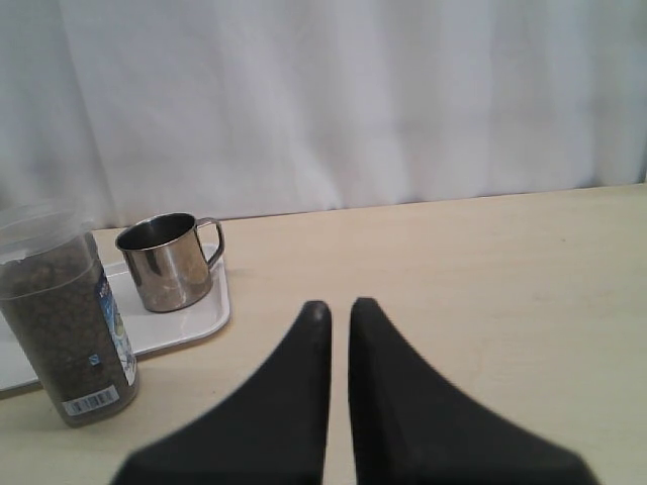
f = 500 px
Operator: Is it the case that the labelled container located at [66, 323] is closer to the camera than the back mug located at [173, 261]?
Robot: yes
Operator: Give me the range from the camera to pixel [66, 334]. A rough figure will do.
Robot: 38 centimeters
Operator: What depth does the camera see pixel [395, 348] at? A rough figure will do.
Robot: 9 centimeters
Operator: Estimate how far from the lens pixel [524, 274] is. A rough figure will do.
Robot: 54 centimeters
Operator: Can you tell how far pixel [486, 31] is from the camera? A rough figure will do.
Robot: 65 centimeters
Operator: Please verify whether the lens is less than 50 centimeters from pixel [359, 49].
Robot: no
